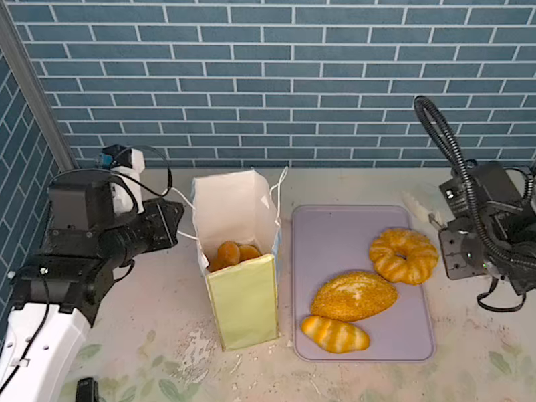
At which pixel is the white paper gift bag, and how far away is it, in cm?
(230, 207), 88.6 cm
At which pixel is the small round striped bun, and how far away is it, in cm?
(234, 252), 98.2 cm
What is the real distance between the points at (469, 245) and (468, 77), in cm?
62.6
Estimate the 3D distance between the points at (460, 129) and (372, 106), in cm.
23.3
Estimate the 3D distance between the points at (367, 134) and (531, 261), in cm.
78.6
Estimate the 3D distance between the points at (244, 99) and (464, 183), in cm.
70.9
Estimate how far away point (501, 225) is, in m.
0.502
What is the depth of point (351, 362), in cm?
91.9
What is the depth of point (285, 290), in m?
1.020
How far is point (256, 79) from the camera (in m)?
1.088
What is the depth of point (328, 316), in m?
0.949
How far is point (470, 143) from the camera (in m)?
1.231
